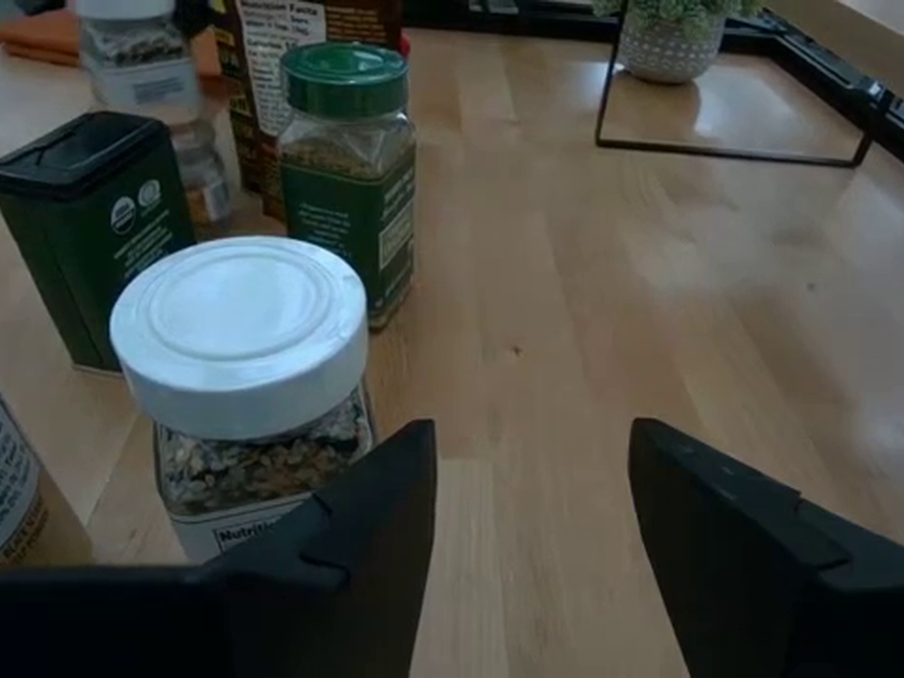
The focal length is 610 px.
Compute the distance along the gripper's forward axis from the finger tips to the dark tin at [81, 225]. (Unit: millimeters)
about 102 millimeters

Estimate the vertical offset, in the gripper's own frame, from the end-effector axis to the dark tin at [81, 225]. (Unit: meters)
up 0.022 meters

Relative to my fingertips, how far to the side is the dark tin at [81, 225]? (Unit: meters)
left 0.140 meters

